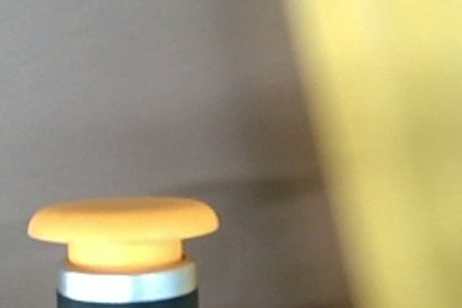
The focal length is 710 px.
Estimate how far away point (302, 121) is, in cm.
21.2
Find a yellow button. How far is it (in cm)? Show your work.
Location: (111, 236)
Endpoints: (30, 235), (199, 235)
Apparent size = 199 - 30 = 169 px
Actual size ≈ 3.5 cm
Depth = focal length * actual size / apparent size = 710 * 3.5 / 169 = 14.7 cm
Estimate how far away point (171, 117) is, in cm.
21.2
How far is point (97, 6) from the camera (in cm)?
20.8
